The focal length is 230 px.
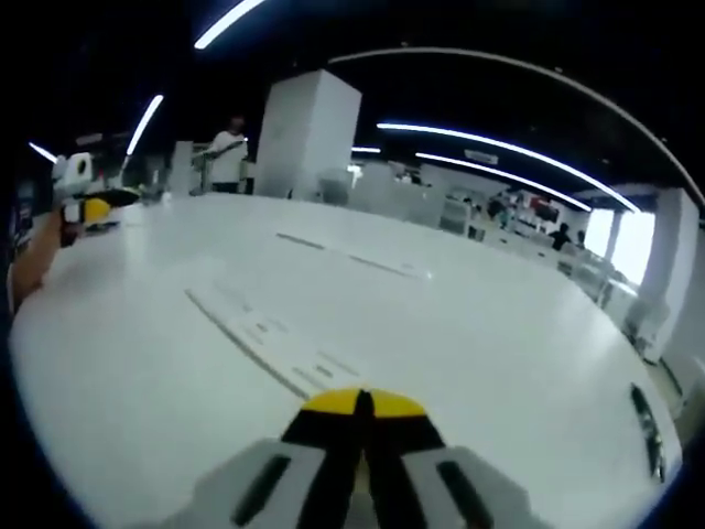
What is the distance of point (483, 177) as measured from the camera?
419.5 cm

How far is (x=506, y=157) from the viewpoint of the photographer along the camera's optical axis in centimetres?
373.1

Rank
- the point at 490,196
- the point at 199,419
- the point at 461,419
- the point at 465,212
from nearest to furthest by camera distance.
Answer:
the point at 199,419
the point at 461,419
the point at 465,212
the point at 490,196

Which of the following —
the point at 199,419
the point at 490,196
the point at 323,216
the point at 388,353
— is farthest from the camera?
the point at 490,196

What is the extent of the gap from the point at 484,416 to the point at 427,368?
0.050 meters

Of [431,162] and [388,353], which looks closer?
[388,353]

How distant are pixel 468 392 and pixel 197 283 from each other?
257mm

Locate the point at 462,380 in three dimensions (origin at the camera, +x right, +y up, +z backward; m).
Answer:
(0.066, -0.065, -0.131)

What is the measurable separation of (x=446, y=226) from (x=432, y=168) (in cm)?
359.1

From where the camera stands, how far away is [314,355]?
141 millimetres

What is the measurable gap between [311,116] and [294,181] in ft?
2.589

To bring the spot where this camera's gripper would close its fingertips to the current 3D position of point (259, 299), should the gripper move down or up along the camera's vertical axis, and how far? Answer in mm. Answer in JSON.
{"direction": "up", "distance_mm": 39}

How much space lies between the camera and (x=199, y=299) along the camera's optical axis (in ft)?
0.568

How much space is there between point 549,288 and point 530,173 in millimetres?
5222

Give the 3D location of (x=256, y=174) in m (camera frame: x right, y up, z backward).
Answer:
(-1.351, 1.384, -2.565)

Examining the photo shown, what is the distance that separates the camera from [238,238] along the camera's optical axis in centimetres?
35.7

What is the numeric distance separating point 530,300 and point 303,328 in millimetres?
313

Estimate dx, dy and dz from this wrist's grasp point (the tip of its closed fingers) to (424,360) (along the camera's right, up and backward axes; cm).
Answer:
(3.3, 0.1, -2.0)

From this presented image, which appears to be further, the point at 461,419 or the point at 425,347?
the point at 425,347

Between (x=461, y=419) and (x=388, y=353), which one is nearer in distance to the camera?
(x=461, y=419)

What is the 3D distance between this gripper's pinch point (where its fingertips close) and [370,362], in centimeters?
1.6

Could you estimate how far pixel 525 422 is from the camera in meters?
0.094

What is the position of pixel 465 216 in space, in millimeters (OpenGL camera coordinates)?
(871, 536, -1732)

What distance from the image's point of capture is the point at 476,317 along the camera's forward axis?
0.693 feet

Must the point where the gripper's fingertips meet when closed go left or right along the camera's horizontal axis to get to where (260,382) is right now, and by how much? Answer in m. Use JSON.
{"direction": "left", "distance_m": 0.067}

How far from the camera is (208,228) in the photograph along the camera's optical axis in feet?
1.338

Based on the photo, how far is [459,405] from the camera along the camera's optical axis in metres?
0.113
